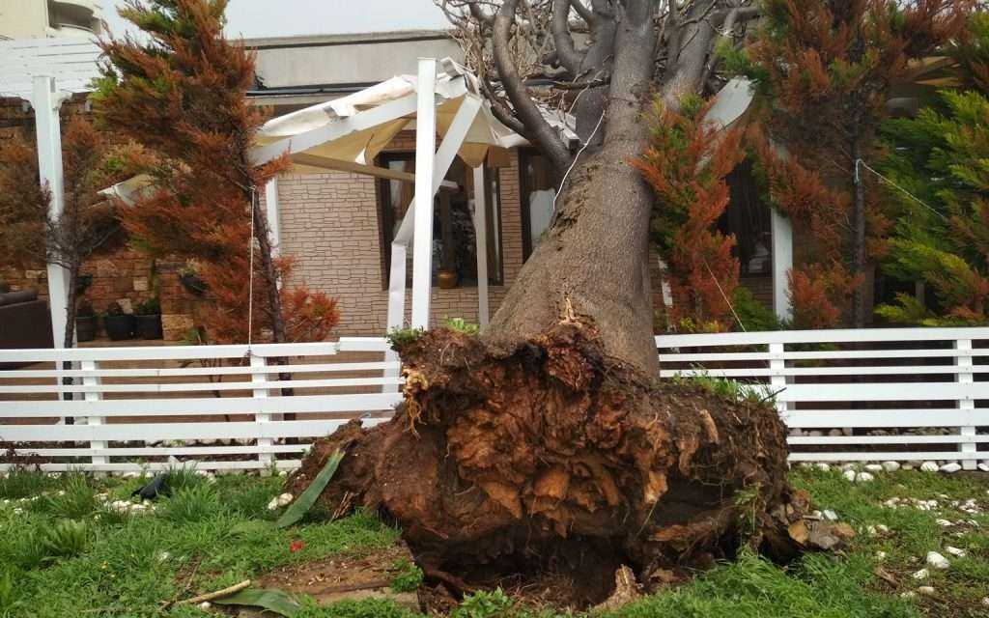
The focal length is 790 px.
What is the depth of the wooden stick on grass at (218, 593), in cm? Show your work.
Endpoints: (181, 604), (251, 581)
Actual size ≈ 29.4 cm
Apparent size = sqrt((251 - 181)^2 + (604 - 581)^2) = 74 px
Depth = focal length * actual size / apparent size = 790 * 29.4 / 74 = 313.9 cm
